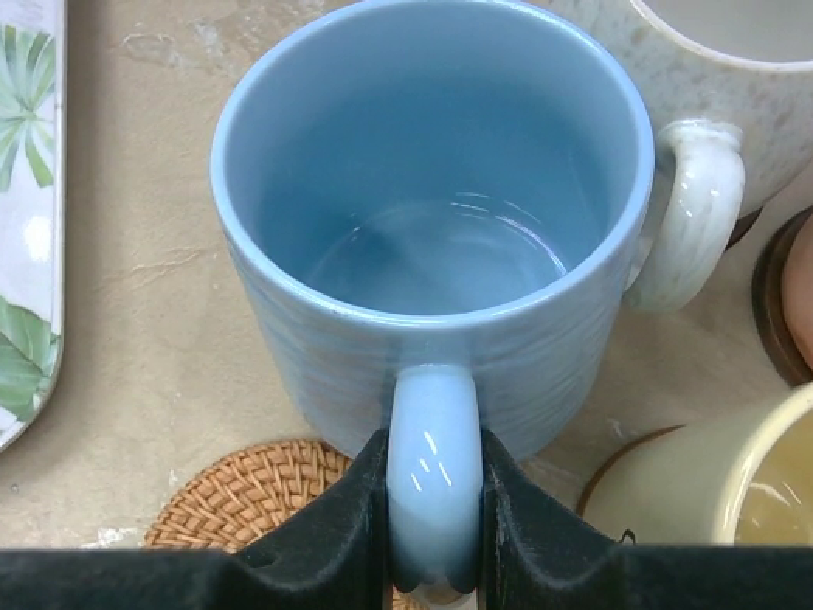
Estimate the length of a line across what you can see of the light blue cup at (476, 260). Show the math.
Actual size ≈ 9.1 cm
Endpoints: (281, 370), (652, 161)
Size in pixels = √((652 − 281)² + (370 − 161)²) = 426 px
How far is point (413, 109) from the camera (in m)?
0.163
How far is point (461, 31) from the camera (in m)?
0.145
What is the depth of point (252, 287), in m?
0.120
